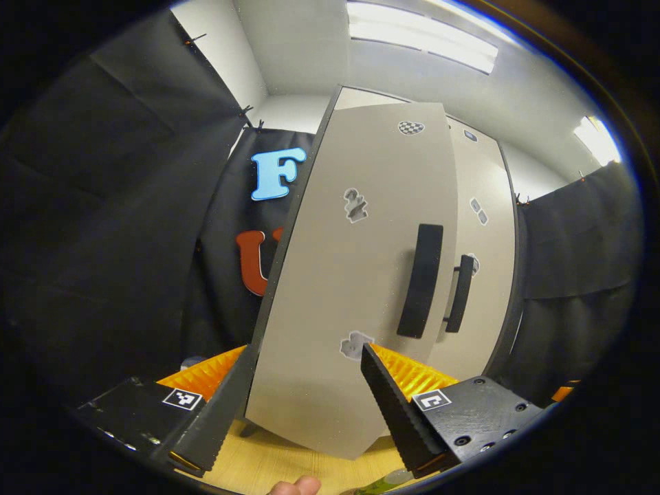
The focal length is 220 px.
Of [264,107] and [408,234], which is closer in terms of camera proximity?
[408,234]

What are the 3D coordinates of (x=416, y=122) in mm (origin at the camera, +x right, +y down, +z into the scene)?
(173, -272, 337)

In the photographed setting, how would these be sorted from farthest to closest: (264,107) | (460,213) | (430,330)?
(264,107), (460,213), (430,330)

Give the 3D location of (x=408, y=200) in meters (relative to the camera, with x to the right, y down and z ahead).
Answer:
(0.116, -0.078, 0.301)

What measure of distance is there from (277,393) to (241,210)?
2.695 feet

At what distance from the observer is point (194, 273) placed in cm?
78.6

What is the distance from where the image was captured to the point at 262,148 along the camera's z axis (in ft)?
3.264

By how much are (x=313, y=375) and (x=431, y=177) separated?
0.375 metres

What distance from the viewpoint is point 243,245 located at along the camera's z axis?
2.781 ft

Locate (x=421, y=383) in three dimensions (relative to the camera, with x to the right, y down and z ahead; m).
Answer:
(0.050, 0.079, 0.086)

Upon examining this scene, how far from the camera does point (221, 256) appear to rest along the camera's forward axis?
0.822m

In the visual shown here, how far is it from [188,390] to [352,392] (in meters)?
0.259

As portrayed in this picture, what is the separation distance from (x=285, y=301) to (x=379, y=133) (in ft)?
1.228

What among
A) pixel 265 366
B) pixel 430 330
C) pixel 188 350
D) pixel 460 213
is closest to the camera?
pixel 430 330

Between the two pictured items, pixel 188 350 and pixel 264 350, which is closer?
pixel 264 350

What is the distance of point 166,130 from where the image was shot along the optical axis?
479mm

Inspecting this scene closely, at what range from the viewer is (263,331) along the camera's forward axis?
0.304m

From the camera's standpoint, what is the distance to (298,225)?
0.344 meters

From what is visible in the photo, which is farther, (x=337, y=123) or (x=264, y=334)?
(x=337, y=123)

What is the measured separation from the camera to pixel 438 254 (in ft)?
0.811

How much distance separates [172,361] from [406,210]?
0.998m

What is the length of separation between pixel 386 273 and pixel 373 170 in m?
0.189

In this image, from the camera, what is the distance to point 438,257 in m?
0.246
